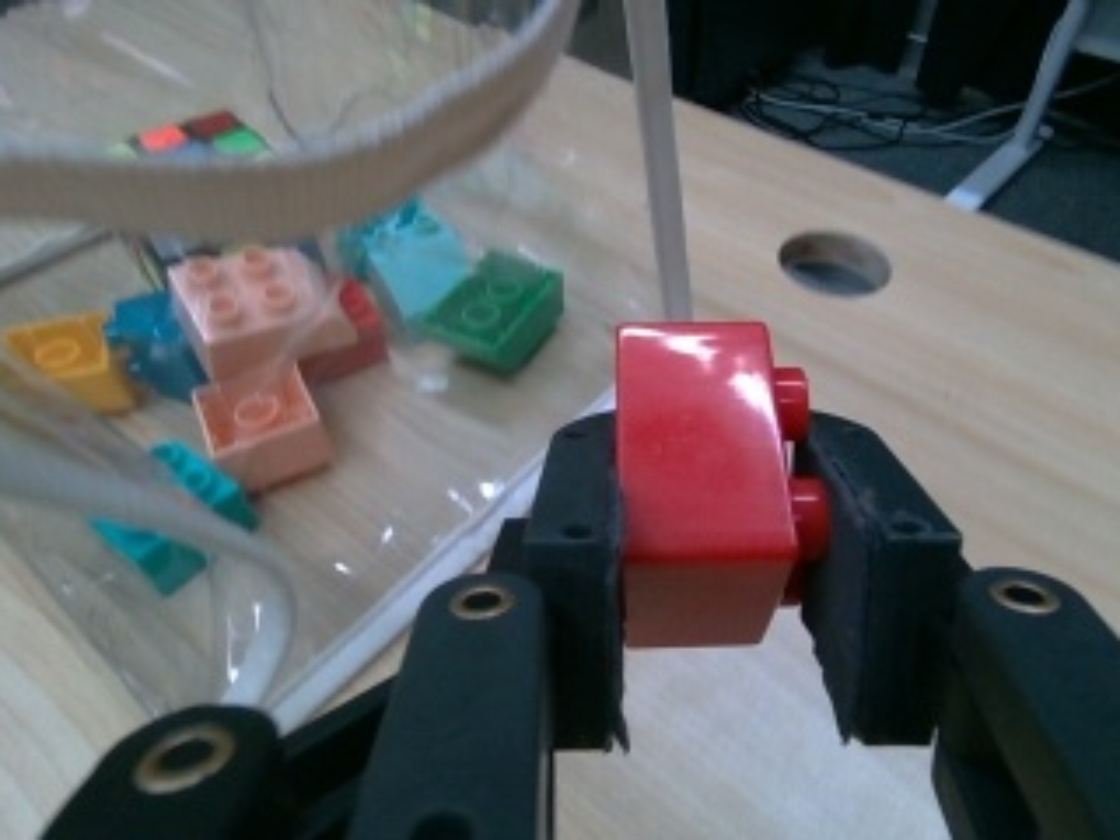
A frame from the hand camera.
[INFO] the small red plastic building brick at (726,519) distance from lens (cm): 8.5
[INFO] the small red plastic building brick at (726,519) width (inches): 0.8
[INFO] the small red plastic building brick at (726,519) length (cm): 4.2
